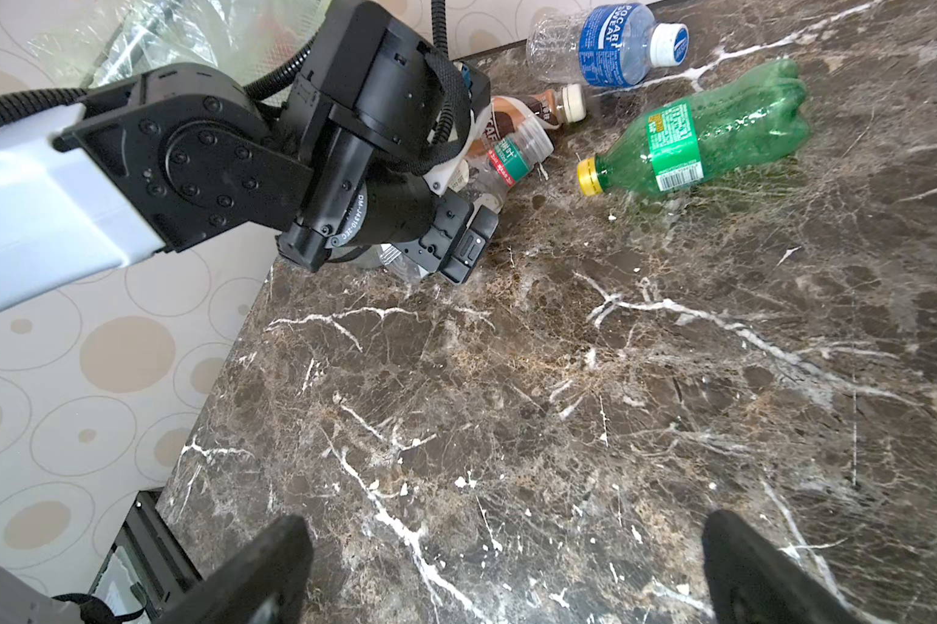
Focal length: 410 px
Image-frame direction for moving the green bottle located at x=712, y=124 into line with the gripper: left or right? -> Left
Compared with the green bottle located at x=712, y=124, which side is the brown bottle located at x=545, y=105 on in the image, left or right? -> Left
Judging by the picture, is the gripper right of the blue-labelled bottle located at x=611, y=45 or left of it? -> Left
